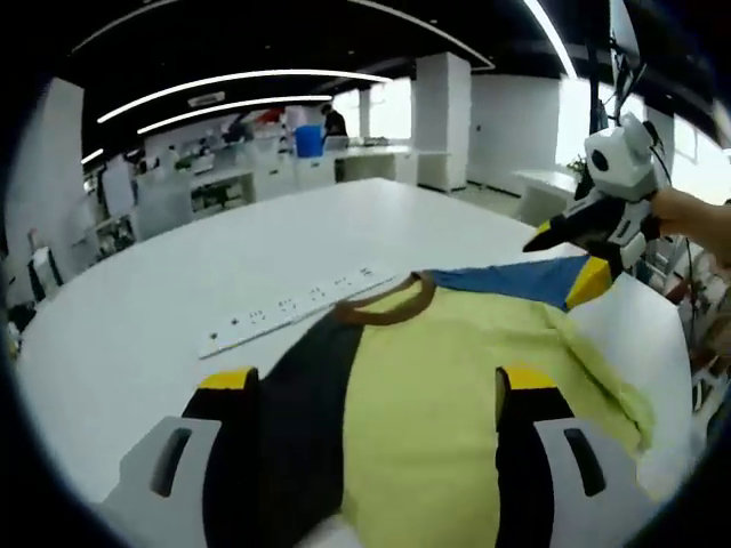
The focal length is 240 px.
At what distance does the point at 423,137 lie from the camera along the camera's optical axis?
388.6 cm

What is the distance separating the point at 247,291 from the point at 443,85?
4.398 metres

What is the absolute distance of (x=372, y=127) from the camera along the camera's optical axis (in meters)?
5.227

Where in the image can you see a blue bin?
(308, 140)

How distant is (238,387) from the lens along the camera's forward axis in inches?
3.05

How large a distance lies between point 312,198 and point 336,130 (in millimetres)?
3882

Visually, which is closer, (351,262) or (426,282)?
(426,282)

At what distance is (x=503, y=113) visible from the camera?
11.259 ft

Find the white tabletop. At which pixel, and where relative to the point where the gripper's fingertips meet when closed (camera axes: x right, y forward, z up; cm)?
(227,251), offset (-29.6, 30.2, 8.5)

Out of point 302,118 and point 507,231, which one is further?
point 302,118

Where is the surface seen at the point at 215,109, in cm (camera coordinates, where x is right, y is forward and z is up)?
(-395.3, 401.5, 394.0)

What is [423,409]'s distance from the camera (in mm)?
175

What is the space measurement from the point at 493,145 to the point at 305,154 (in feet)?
12.031

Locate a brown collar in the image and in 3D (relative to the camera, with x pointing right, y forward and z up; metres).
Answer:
(393, 301), at (0.022, 0.296, -0.041)

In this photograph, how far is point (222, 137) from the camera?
4297 mm

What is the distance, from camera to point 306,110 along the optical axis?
16.168ft

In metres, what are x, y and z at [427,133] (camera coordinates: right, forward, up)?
(0.929, 3.781, 2.420)

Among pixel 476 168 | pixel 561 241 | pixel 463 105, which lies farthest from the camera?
pixel 476 168

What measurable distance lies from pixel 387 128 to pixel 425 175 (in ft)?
6.528

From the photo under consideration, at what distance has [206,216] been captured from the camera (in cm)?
272.4
